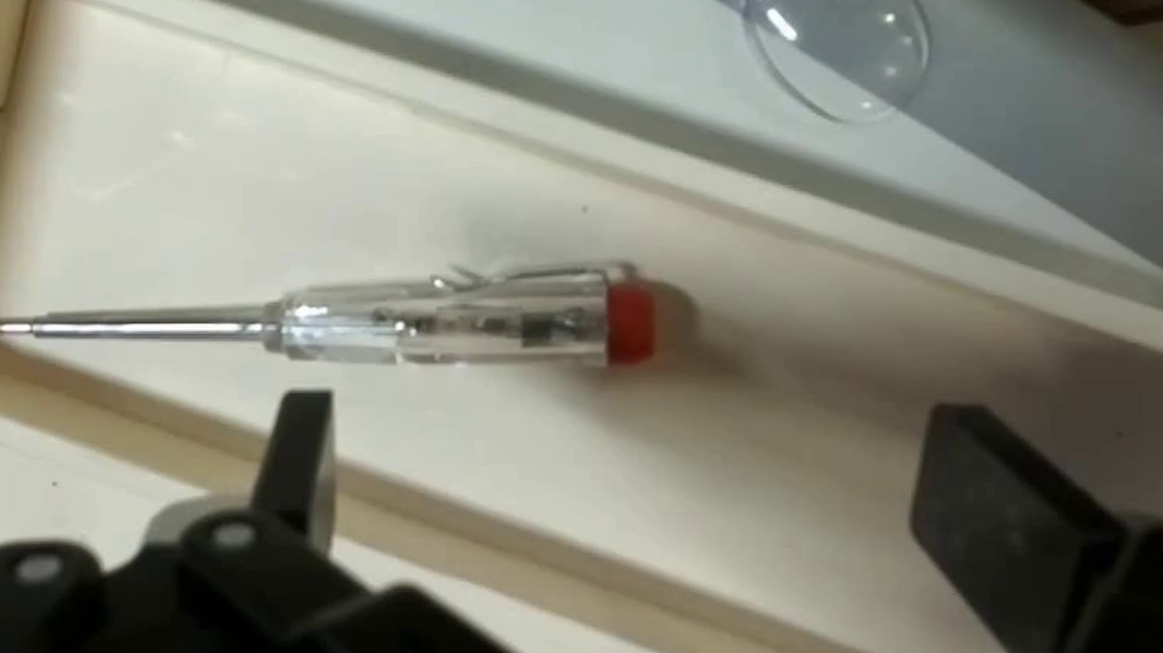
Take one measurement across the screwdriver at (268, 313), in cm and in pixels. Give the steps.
Physical span ≈ 12.7 cm
Edge pixels: (46, 313), (659, 313)
Span in pixels = 659 - 46 = 613 px
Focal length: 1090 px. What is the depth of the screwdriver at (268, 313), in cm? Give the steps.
Distance from the camera = focal length · physical span / span in pixels = 1090 · 12.7 / 613 = 22.6 cm
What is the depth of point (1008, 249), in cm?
20.9
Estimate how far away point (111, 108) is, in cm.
22.2
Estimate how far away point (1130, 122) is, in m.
0.205
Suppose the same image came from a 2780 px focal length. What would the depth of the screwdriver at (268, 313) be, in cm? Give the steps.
Distance from the camera = focal length · physical span / span in pixels = 2780 · 12.7 / 613 = 57.6 cm
